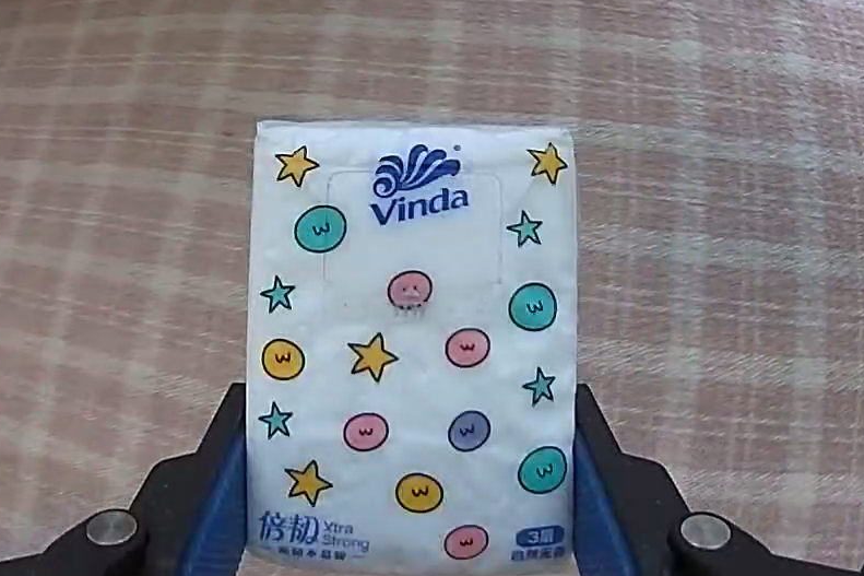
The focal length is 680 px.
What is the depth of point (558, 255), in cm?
10.3
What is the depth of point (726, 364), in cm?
20.6
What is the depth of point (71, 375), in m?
0.25
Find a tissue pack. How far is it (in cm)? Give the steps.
Pixel: (412, 342)
Opposite edges: (407, 571), (418, 124)
Size in the image = √((418 − 407)² + (571 − 124)²) = 447 px
Physical size ≈ 7.0 cm
Depth = focal length × physical size / size in the image = 680 × 7.0 / 447 = 10.6 cm
